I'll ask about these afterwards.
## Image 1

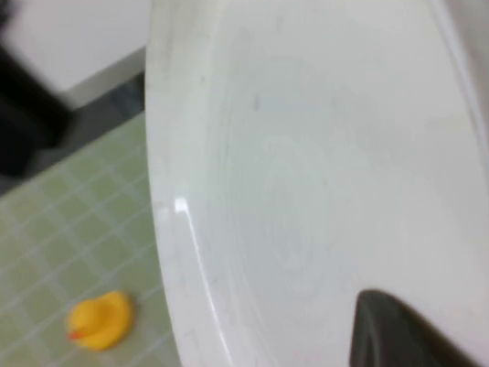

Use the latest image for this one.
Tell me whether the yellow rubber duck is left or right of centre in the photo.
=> left
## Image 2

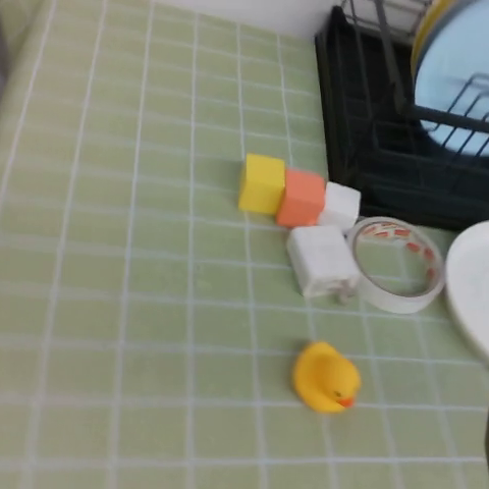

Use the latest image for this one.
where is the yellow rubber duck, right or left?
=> right
